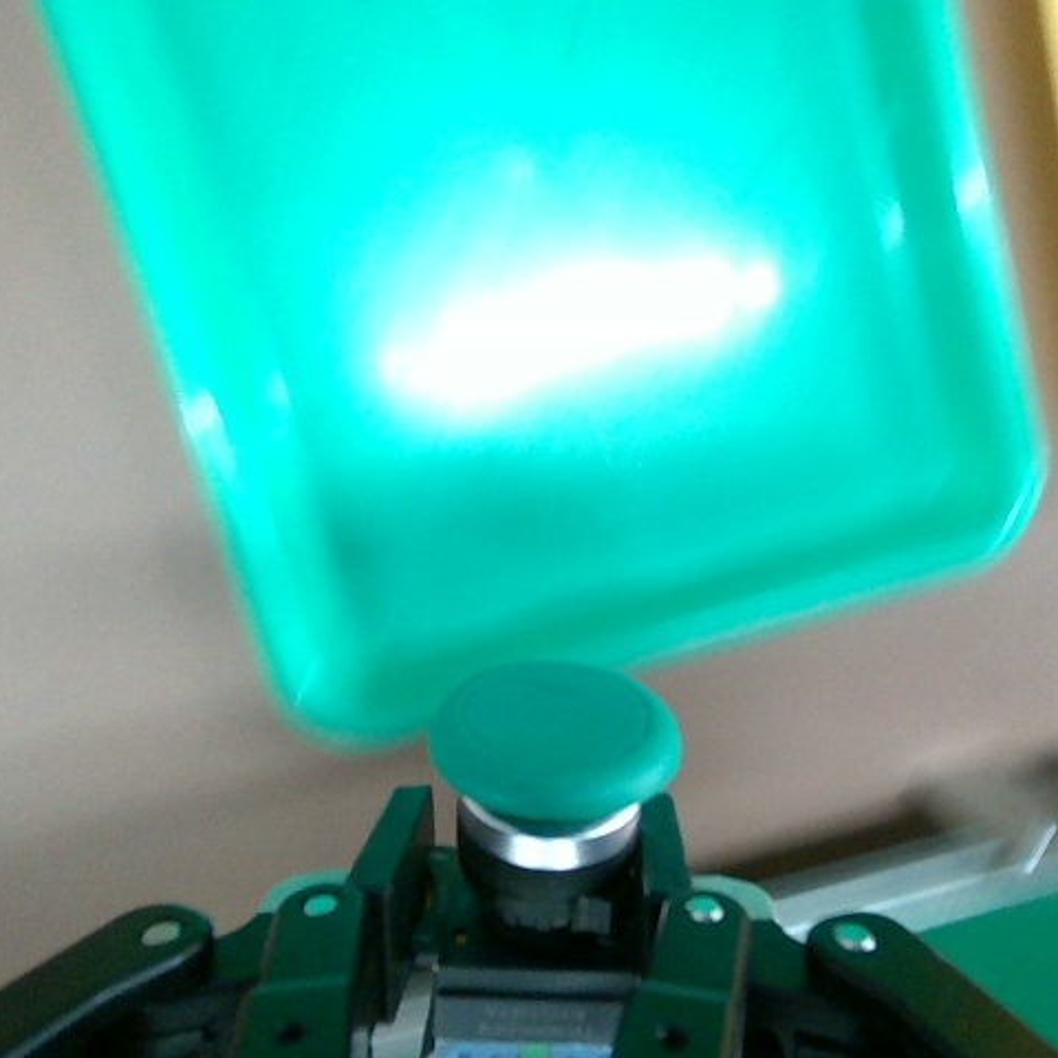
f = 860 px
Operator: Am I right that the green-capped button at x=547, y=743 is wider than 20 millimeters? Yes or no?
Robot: Yes.
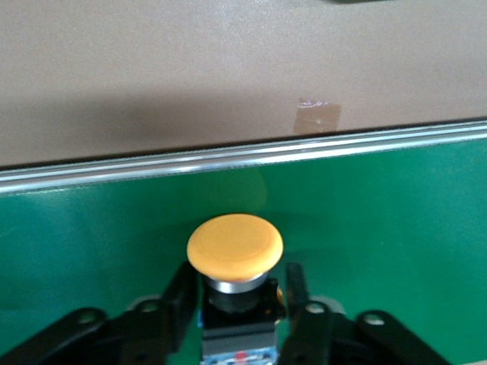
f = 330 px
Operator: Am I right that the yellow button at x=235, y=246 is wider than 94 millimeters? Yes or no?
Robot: No.
